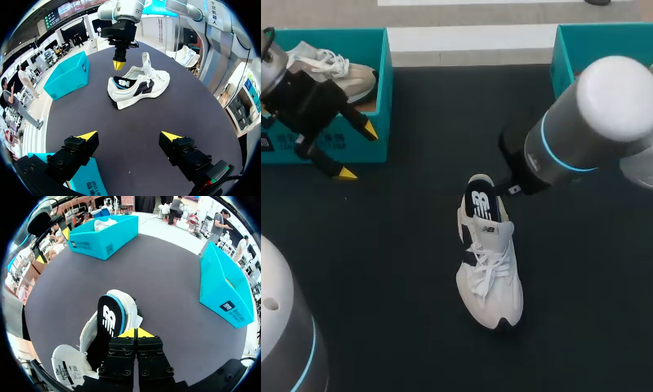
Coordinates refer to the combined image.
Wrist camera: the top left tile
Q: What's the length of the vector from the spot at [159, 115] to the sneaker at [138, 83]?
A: Estimated: 14 centimeters.
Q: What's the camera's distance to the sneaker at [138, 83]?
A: The sneaker at [138, 83] sits about 29 centimeters away.
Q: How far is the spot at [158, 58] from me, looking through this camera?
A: 58 centimeters from the camera.
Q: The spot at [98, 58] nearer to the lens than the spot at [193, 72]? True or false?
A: true
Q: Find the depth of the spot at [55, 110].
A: I'd say 39 centimeters.
